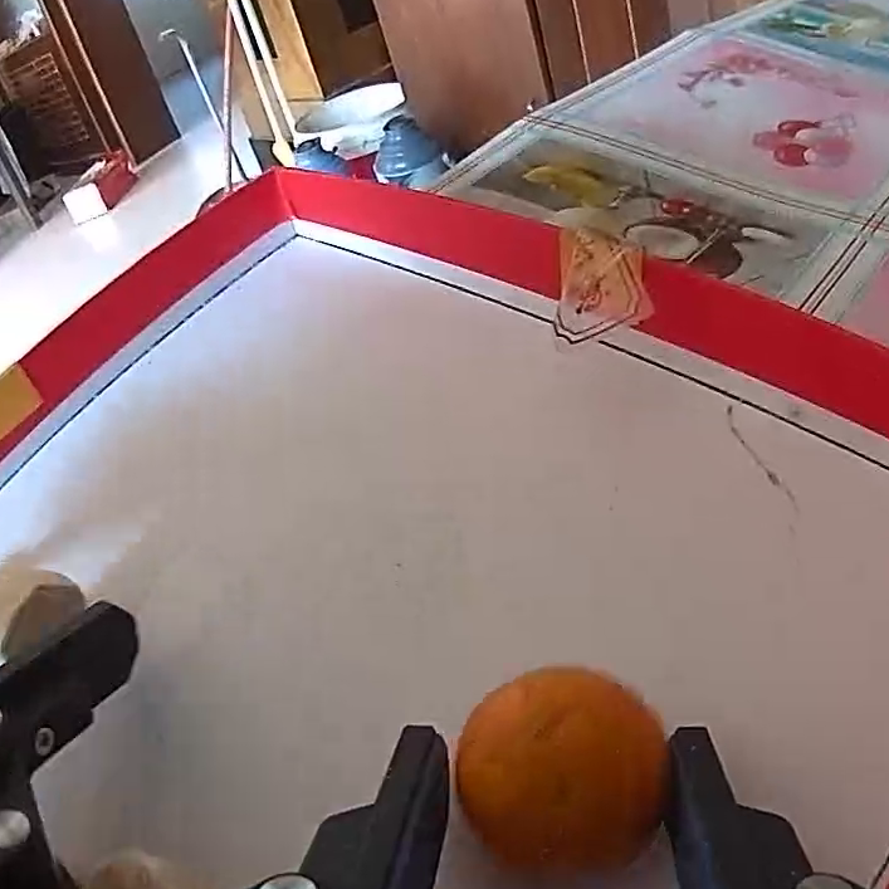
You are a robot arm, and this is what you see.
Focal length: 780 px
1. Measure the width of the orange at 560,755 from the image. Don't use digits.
three centimetres
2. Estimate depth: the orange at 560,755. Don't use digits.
ten centimetres
